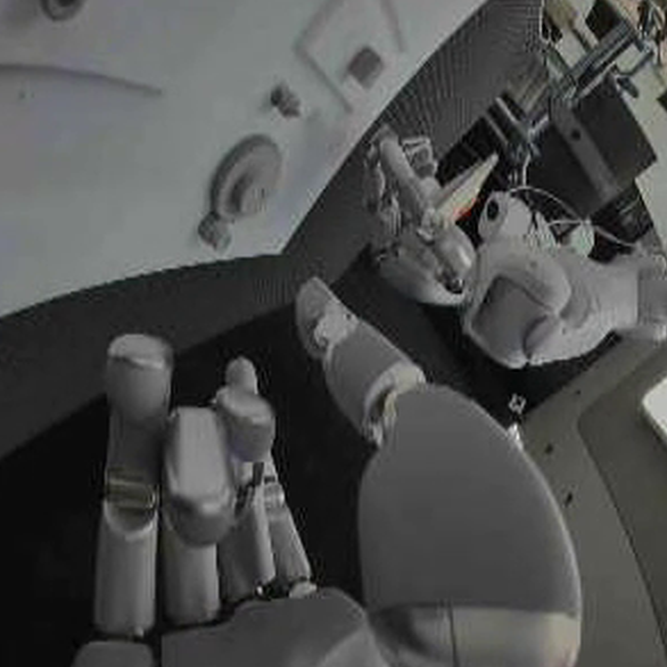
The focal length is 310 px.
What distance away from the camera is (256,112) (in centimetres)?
18.5

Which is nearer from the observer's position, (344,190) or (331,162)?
(331,162)

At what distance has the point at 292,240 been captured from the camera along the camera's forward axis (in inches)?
16.19

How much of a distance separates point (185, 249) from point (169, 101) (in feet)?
0.36

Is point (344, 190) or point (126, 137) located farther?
point (344, 190)

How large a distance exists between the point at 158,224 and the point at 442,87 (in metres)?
0.38

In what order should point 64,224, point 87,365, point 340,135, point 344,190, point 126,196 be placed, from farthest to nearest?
1. point 344,190
2. point 340,135
3. point 87,365
4. point 126,196
5. point 64,224

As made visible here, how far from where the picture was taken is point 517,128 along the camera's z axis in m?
0.99

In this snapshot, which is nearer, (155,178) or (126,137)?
(126,137)

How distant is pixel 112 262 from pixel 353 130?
0.814ft

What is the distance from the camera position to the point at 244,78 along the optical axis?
15.7 cm

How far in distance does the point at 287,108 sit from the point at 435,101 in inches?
12.19

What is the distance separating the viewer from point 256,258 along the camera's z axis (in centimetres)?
36.1

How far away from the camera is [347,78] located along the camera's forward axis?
216mm

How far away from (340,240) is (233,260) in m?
0.30

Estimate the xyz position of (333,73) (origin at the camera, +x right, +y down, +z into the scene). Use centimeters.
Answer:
(0.2, -15.2, 20.0)

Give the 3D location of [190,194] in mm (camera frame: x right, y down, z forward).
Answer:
(-94, -79, 190)

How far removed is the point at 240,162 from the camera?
0.634 ft

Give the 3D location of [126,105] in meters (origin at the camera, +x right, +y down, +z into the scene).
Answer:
(-0.091, -0.089, 0.111)

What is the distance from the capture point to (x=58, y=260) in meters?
0.12

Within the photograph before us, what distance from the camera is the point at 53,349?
0.16 m

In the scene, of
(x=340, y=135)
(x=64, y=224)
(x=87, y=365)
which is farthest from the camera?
(x=340, y=135)

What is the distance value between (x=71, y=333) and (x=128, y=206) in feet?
0.29
